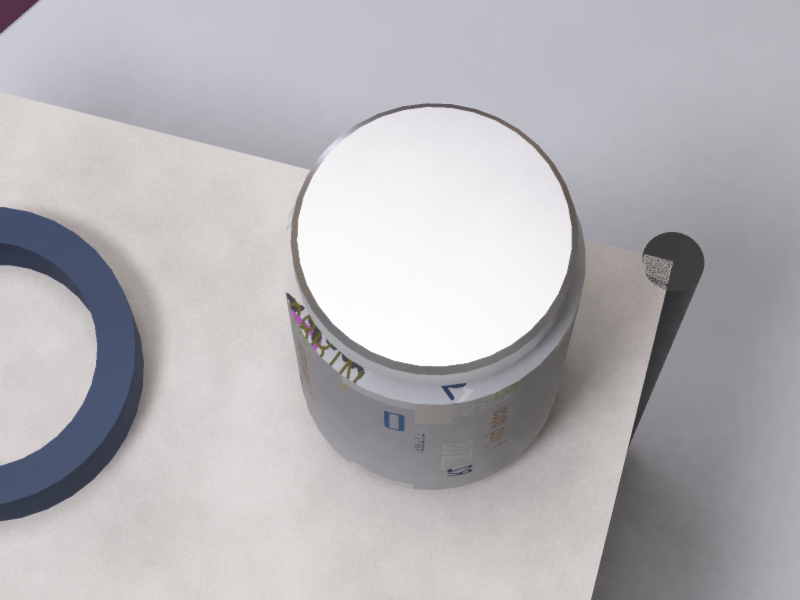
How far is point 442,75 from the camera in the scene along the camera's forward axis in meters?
1.042

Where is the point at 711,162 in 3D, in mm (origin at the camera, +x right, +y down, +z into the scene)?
(150, -66, 1028)

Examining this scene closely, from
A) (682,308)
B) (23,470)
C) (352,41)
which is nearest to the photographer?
(23,470)

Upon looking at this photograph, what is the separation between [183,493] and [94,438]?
0.038m

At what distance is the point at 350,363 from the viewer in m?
0.589

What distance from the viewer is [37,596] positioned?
68.9 centimetres

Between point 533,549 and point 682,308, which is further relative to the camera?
point 682,308

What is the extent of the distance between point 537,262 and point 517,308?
0.047 ft

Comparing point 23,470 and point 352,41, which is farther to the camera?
point 352,41

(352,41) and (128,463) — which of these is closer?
(128,463)

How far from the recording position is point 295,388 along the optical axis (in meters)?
0.709

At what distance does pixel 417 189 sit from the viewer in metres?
0.587

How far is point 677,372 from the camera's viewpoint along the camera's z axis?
997 millimetres

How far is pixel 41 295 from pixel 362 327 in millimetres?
182

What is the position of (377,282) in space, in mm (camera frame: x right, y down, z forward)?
(-6, -5, 579)

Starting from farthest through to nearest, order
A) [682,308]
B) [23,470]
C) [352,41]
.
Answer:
[352,41] → [682,308] → [23,470]

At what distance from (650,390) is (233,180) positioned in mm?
212

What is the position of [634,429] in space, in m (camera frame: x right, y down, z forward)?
(0.100, 0.055, 0.914)

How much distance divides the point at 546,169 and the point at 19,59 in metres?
0.516

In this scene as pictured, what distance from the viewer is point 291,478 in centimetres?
70.0

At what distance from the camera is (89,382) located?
710mm

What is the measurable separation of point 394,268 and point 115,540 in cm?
17.0

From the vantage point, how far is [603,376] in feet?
2.331
